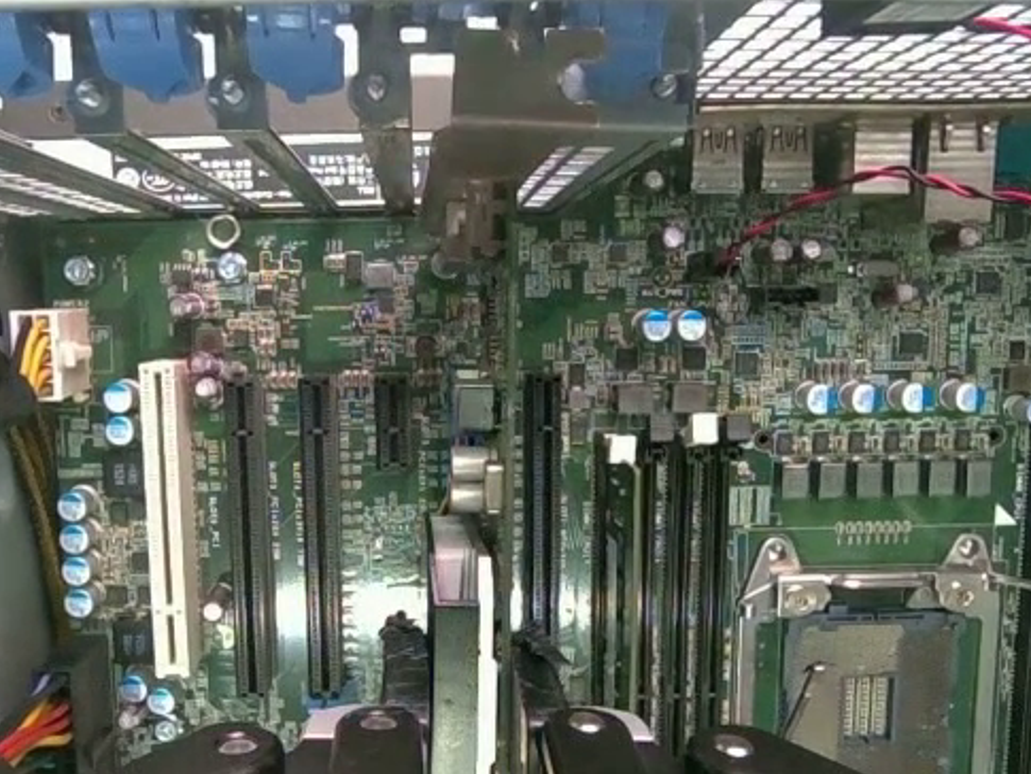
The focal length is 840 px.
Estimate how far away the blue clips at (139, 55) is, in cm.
10.5
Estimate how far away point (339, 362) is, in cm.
23.1
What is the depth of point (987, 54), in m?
0.153
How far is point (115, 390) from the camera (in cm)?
22.5
